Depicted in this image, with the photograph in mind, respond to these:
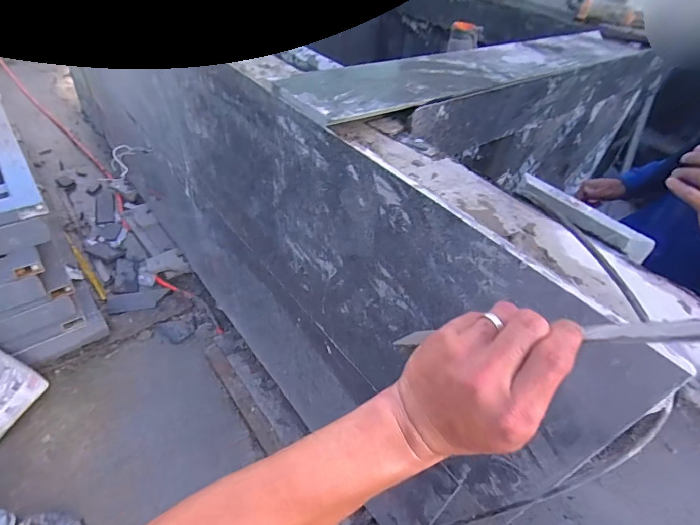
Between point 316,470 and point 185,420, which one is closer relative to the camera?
point 316,470

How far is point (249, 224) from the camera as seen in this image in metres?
1.062

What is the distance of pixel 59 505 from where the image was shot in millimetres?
1194

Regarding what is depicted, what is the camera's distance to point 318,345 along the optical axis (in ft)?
3.278

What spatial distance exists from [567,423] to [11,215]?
1565 mm

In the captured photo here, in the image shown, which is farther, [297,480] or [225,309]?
[225,309]

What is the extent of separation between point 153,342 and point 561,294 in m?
1.612

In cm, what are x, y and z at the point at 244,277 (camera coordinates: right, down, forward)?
(-34.3, 4.9, 129.3)

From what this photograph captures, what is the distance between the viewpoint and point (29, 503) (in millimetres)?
1180

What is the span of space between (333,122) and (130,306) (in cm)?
147.8

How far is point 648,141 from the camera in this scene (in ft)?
7.318

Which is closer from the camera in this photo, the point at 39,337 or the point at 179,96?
the point at 179,96

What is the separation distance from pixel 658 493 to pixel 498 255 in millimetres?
317

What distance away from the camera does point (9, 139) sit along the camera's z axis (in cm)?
145.4

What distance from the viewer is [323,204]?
0.726m

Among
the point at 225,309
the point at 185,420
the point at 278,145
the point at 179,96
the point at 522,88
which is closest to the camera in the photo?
the point at 278,145

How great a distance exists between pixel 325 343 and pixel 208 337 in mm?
884

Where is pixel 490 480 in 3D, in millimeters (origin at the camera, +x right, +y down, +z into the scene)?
(227, 353, 642)

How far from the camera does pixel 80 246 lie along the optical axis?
6.297 feet

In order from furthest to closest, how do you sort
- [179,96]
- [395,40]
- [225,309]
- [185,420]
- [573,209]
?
1. [395,40]
2. [225,309]
3. [185,420]
4. [179,96]
5. [573,209]

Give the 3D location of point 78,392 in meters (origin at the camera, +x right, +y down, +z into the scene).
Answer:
(-0.988, 0.473, 1.445)

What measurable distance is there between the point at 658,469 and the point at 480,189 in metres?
0.411

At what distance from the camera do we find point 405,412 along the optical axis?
0.260 meters
